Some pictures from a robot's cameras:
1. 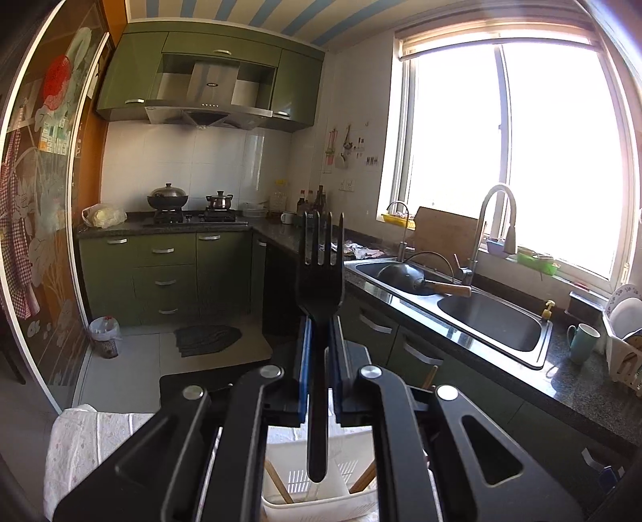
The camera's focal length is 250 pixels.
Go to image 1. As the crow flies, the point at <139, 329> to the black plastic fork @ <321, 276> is 1.9 metres.
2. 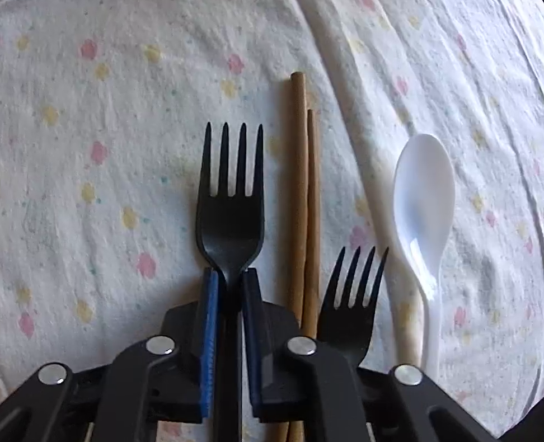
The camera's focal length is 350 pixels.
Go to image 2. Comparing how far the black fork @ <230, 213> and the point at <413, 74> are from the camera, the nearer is the black fork @ <230, 213>.
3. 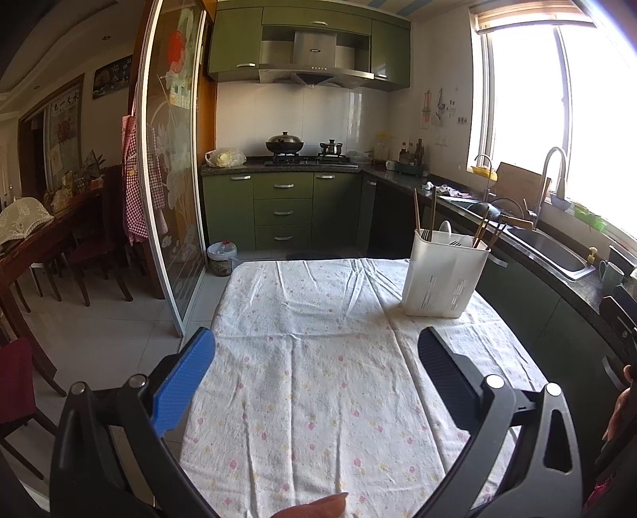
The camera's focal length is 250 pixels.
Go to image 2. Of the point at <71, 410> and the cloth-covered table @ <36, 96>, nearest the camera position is the point at <71, 410>.
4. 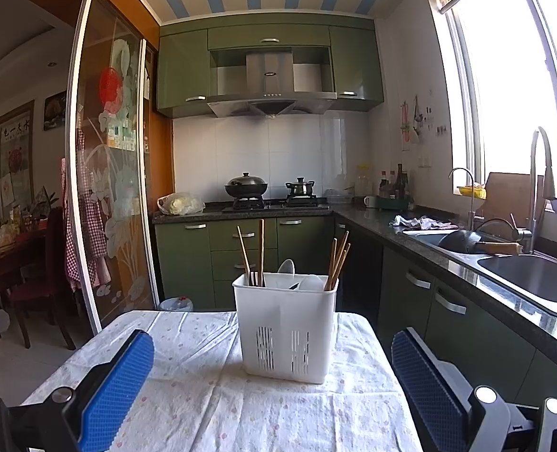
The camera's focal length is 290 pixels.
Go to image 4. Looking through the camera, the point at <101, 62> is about 1.2 metres away.
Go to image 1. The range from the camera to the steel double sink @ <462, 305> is 0.8 metres.
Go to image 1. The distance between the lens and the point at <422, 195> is 1.3 metres.
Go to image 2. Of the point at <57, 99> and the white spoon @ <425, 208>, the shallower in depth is the point at <57, 99>.
